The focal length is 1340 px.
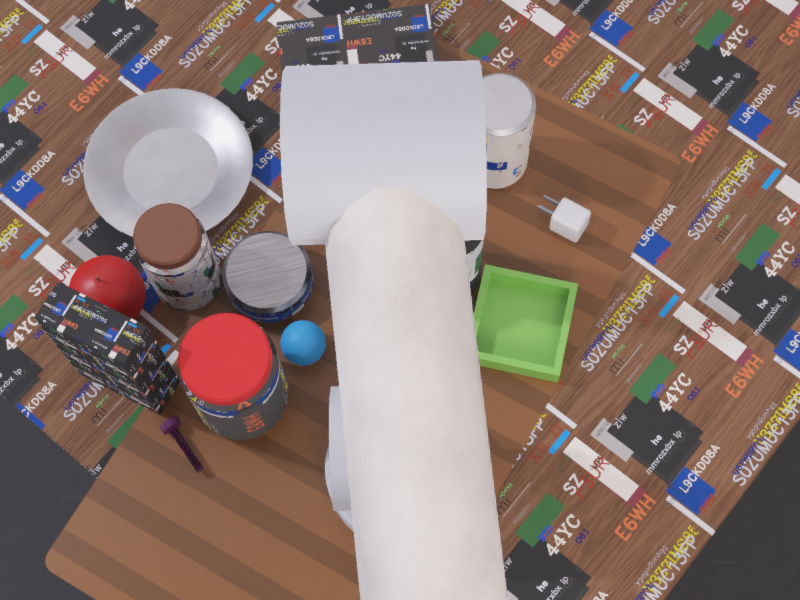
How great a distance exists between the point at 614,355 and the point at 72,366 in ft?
1.701

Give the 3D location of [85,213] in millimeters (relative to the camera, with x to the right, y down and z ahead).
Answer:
(-315, -87, 1343)

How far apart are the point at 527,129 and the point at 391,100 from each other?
500 mm

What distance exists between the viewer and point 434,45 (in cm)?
137.1

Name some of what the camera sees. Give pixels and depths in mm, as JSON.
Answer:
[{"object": "can", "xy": [507, 127], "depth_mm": 1230}, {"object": "jar", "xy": [177, 256], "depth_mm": 1195}]

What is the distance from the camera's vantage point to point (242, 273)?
1.279 m

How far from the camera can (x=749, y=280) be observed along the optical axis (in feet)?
4.279

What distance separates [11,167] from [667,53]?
683 mm

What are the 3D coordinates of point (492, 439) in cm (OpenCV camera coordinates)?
(8.6, 13.0, 125.3)

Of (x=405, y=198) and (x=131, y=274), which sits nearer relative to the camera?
(x=405, y=198)

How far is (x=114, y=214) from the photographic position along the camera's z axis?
4.347 feet

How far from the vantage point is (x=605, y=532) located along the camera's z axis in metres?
1.222

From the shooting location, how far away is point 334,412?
3.632 feet

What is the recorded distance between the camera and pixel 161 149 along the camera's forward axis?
1362 millimetres

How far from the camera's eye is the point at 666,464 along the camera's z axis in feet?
4.076

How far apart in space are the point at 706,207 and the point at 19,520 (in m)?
1.127

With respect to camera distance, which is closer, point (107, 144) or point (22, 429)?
point (107, 144)

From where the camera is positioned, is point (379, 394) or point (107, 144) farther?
point (107, 144)
